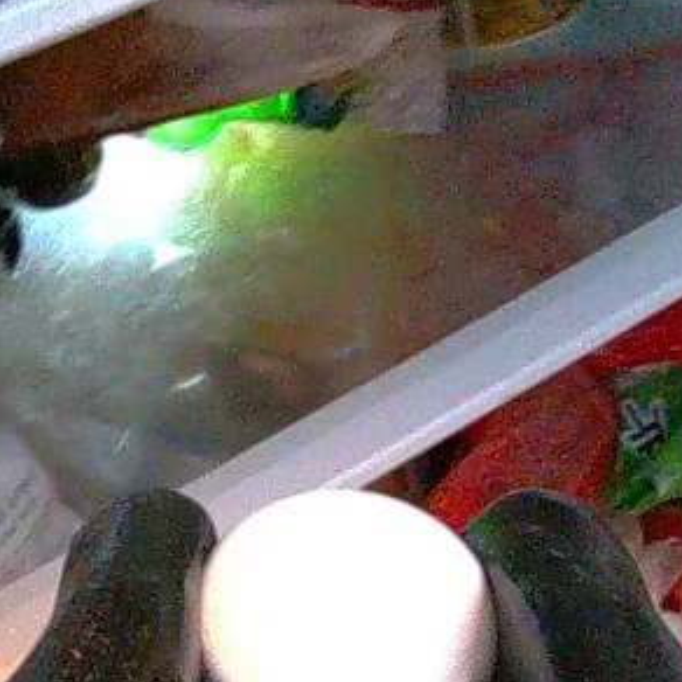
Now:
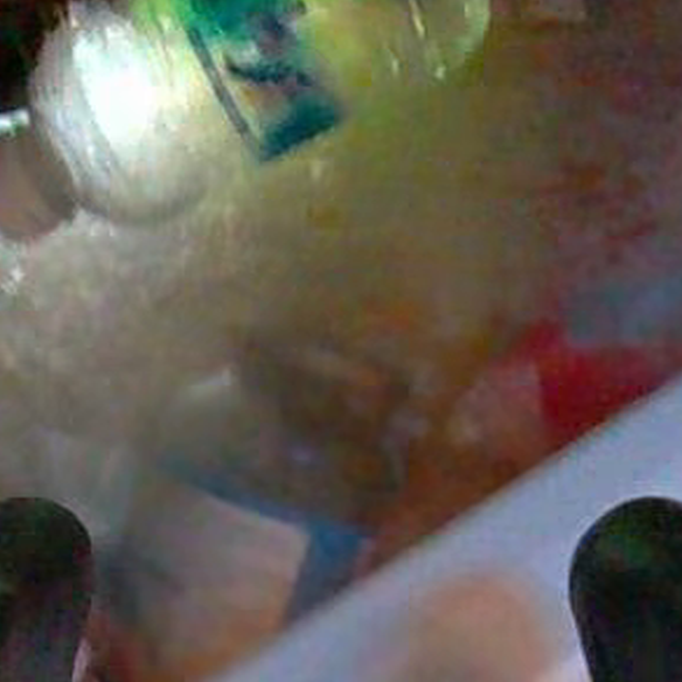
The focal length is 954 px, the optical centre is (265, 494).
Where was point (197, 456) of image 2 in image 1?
[180, 426]
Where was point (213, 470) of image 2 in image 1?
[190, 434]
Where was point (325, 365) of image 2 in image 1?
[262, 366]
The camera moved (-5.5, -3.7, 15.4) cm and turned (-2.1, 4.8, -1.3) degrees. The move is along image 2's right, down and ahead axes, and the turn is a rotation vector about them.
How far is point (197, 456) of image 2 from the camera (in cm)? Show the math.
Same point in image 1: (180, 426)
Lens distortion: small
With the camera's turn undone = (180, 426) rotated by (2.1, -4.8, 1.3) degrees = (100, 387)
Parallax in x = 100 - 197 = -97 px
Pixels from centre = 100 - 265 = -165 px
Depth = (focal length * move right - pixels from centre * move ahead) / parallax = (954 * (-5.5) - (-165) * 15.4) / (-97) = (-5247 - (-2541)) / (-97) = -2706 / (-97) = 27.9 cm
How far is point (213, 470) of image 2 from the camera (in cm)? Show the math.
Same point in image 1: (190, 434)
Lens distortion: small
With the camera's turn undone = (190, 434) rotated by (2.1, -4.8, 1.3) degrees = (110, 395)
Parallax in x = 110 - 213 = -103 px
Pixels from centre = 110 - 265 = -155 px
Depth = (focal length * move right - pixels from centre * move ahead) / parallax = (954 * (-5.5) - (-155) * 15.4) / (-103) = (-5247 - (-2387)) / (-103) = -2860 / (-103) = 27.8 cm
